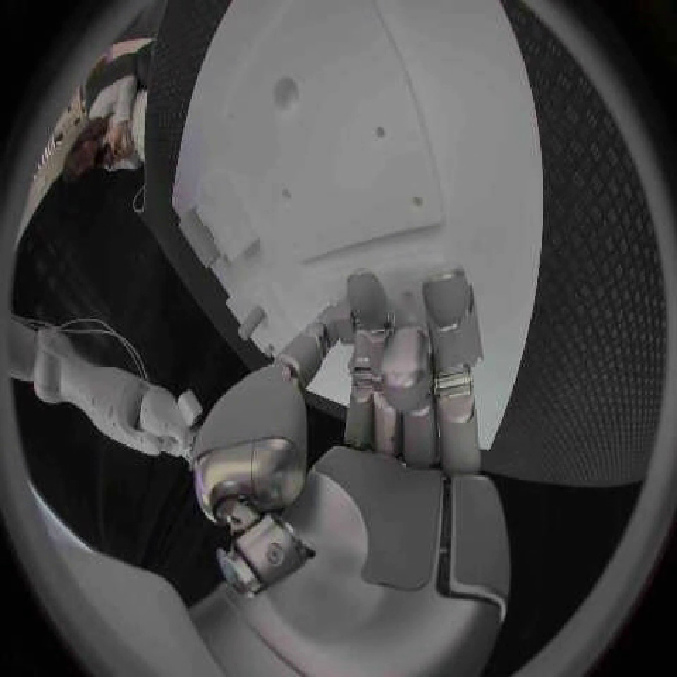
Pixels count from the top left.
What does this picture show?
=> A grey robotic hand reaches toward a large pale panel with small holes in it, seen through a round wide-angle lens.
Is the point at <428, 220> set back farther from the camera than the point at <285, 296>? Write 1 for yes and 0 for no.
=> 0
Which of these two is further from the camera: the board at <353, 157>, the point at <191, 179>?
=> The point at <191, 179>.
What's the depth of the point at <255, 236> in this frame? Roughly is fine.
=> 15 cm.
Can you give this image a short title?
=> Robot hand at a pale panel
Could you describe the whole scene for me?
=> A jointed robotic hand with grey and shiny metallic parts is in the foreground, its fingers over a large whitish panel. Another pale mechanical arm with thin wires is at the left, and a dark perforated surface is at the right. Part of a person seems to be visible at the upper left.
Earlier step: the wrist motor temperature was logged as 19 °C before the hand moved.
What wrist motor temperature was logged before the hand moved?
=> The logged wrist motor temperature was 19 °C.
